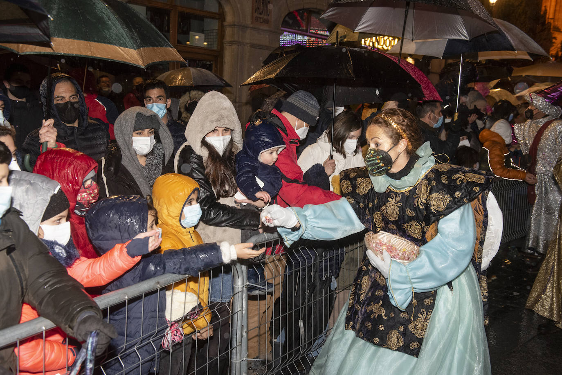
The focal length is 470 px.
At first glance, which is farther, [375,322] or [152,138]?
[152,138]

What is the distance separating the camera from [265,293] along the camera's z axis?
11.8ft

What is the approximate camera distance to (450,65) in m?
11.4

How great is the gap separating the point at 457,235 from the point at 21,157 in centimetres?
354

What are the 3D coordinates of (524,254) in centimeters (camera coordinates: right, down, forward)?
(415, 114, 794)

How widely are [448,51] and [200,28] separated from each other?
6.80m

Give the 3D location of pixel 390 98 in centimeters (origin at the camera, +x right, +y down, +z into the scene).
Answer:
(144, -117, 617)

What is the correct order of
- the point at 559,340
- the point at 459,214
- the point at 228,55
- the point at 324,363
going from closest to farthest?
the point at 459,214 → the point at 324,363 → the point at 559,340 → the point at 228,55

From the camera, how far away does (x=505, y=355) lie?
4770 mm

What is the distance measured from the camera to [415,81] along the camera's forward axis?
457 centimetres

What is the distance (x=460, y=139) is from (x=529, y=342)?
3783 mm

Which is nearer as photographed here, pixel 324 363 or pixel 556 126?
pixel 324 363

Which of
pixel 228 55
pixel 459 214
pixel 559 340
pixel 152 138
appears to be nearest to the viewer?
pixel 459 214

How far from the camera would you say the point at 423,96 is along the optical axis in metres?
5.19

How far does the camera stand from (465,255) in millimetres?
2904

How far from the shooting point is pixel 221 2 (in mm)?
11328

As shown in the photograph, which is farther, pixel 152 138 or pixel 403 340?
pixel 152 138

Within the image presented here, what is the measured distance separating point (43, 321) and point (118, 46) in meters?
2.28

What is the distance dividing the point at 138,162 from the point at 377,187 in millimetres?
2102

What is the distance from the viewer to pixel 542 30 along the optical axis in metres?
23.8

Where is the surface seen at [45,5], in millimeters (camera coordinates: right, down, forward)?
(-1698, -1313, 3359)

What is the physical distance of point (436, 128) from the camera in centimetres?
657

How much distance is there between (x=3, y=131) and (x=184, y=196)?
1.26 metres
